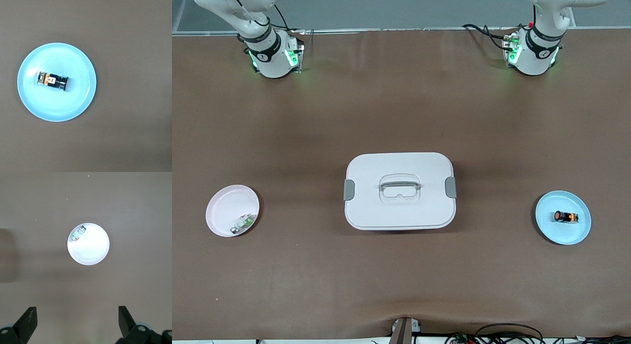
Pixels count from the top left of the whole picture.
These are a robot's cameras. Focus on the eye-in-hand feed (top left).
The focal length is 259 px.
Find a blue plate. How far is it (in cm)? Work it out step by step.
Pixel: (74, 106)
Endpoints: (17, 82), (96, 82)
Size in pixels = 96 - 17 = 79 px
Actual size ≈ 18.9 cm
Distance from the camera = focal length * actual size / size in pixels = 259 * 18.9 / 79 = 62.0 cm
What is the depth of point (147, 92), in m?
0.63
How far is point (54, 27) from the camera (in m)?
0.63
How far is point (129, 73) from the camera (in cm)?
62.9
